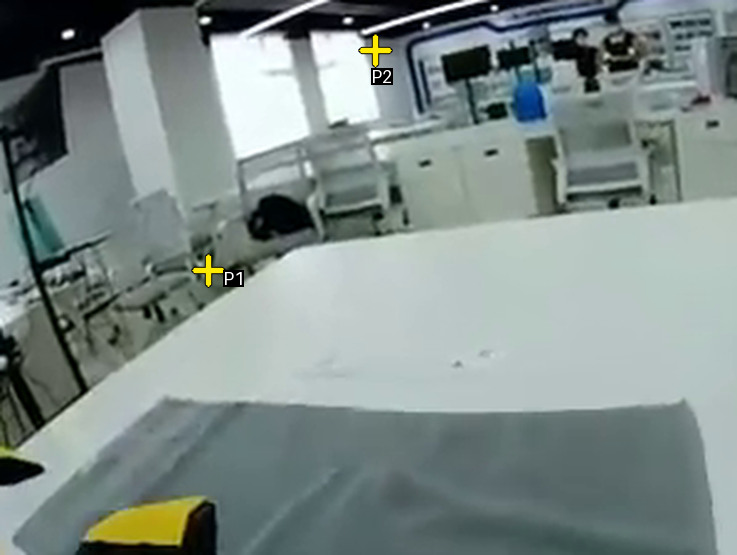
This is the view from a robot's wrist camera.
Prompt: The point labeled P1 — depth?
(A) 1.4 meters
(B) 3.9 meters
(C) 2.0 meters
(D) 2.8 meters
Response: (B) 3.9 meters

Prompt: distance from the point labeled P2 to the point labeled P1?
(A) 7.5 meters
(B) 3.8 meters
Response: (B) 3.8 meters

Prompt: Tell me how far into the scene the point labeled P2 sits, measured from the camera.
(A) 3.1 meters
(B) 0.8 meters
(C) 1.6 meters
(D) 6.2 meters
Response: (D) 6.2 meters

